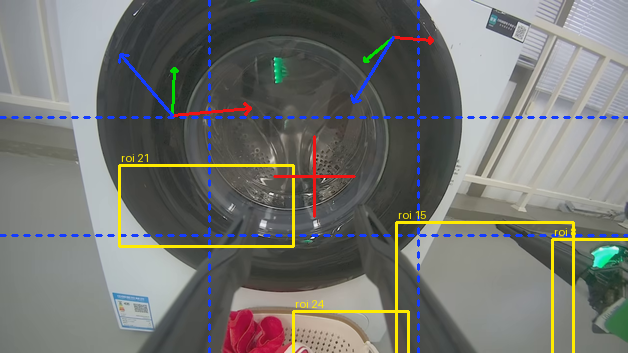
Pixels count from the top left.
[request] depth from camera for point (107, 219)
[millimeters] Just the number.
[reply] 378
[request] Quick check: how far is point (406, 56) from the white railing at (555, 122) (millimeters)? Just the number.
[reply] 1682
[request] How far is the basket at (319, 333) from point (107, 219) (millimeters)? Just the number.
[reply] 449
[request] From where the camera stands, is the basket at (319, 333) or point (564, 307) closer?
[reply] basket at (319, 333)
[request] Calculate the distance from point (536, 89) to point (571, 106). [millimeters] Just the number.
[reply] 277
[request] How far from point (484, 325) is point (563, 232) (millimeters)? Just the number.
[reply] 1248
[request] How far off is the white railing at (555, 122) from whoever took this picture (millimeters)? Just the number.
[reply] 1337
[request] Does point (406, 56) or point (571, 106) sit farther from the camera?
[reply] point (571, 106)
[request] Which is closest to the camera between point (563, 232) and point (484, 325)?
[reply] point (484, 325)
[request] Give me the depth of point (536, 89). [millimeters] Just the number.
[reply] 1264
